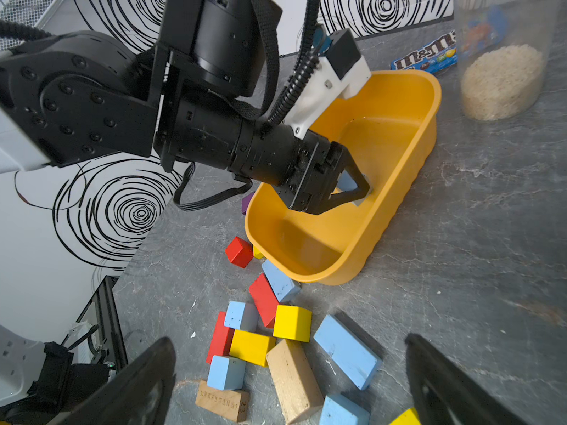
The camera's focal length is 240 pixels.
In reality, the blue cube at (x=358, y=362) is 3.0 cm wide.
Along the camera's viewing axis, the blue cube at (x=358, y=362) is 21.3 cm out.
